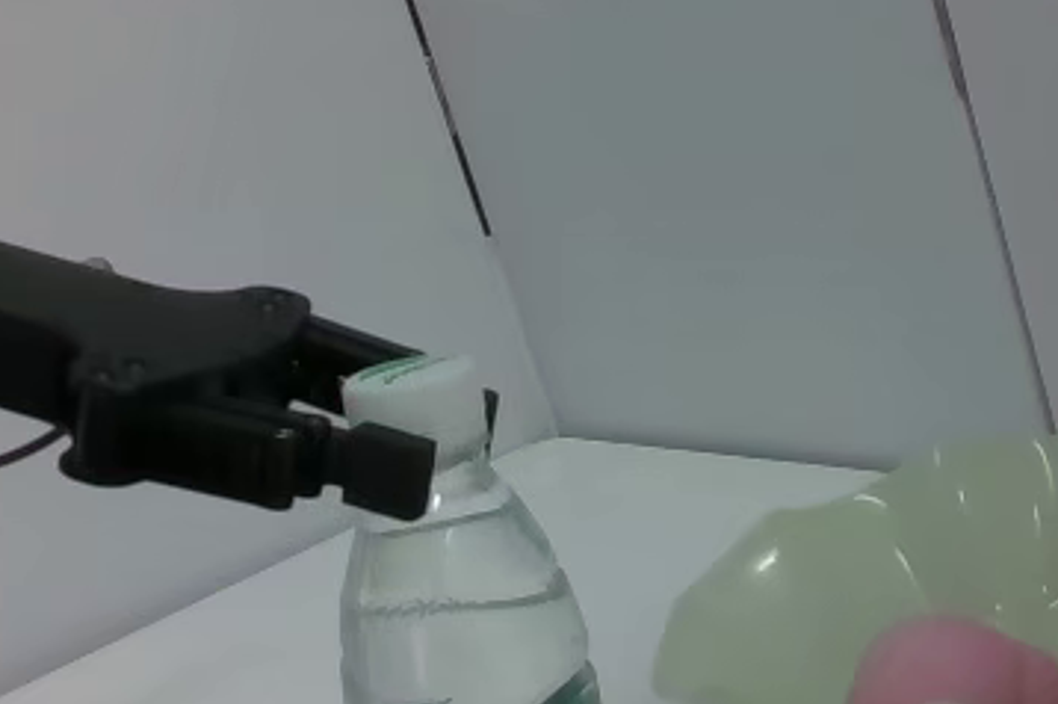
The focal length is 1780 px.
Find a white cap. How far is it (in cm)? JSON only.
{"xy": [424, 394], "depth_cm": 41.9}
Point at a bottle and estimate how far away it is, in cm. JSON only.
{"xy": [471, 690], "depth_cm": 41.6}
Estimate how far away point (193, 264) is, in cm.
95.6
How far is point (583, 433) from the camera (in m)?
1.048
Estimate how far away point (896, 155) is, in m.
0.742
